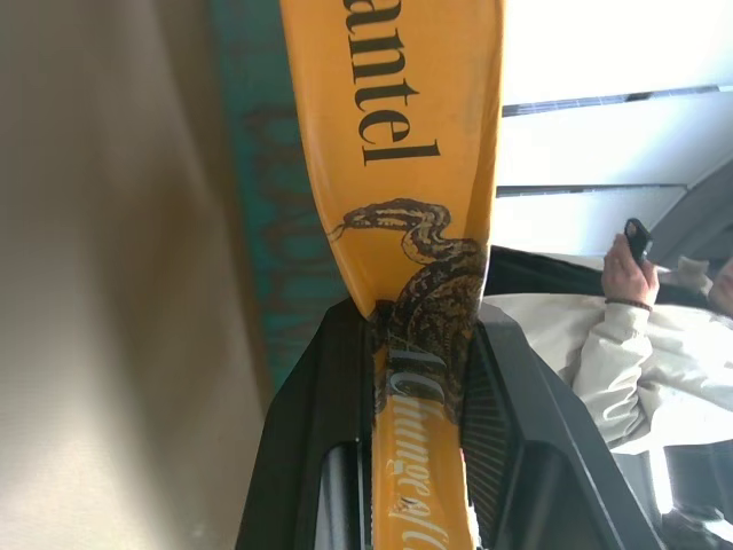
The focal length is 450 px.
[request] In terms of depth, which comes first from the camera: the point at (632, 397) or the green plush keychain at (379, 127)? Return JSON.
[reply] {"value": null}
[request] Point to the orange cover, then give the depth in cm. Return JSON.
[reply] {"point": [401, 172], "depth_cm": 6.8}
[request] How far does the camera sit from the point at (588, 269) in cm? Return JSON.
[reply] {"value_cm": 92.3}
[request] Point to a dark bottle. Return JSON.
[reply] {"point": null}
